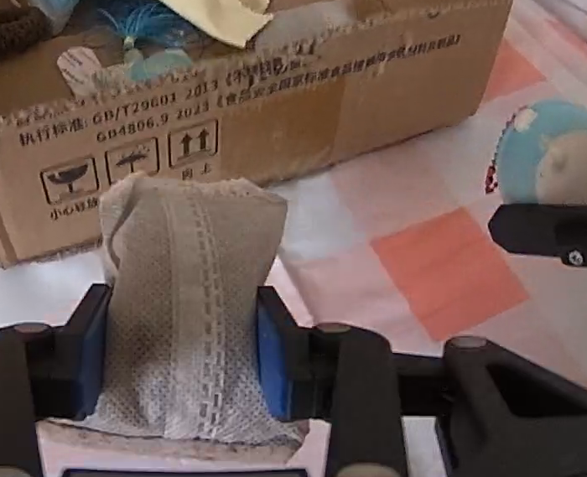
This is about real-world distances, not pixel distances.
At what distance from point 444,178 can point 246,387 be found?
0.641ft

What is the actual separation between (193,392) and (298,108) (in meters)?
0.144

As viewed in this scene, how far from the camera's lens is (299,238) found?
268mm

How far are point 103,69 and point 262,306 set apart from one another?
201 millimetres

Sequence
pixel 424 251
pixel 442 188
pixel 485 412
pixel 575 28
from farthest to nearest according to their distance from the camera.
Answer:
pixel 575 28
pixel 442 188
pixel 424 251
pixel 485 412

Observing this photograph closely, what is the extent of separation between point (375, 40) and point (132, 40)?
0.128 metres

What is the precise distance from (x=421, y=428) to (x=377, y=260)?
7.9 centimetres

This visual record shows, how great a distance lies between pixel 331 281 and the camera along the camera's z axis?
25.7 cm

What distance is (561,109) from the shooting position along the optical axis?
0.646 feet

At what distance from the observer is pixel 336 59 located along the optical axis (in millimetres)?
236

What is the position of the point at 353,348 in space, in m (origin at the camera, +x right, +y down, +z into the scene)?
(0.010, 0.018, 0.102)

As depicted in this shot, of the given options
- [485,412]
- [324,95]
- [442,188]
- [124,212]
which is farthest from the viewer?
[442,188]

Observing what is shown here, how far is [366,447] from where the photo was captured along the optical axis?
0.243 ft

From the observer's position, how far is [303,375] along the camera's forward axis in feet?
0.342

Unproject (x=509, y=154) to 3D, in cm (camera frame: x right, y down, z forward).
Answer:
(7.4, -2.6, 20.3)

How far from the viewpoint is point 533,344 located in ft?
0.812

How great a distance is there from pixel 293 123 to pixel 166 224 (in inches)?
4.55

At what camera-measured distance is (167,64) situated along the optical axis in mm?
280

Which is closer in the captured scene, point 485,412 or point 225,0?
point 485,412

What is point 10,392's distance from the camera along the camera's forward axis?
0.256ft

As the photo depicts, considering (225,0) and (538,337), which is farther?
(225,0)

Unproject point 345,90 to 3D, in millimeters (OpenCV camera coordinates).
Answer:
(22, -60, 252)

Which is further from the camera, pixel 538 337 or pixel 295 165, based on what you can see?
pixel 295 165
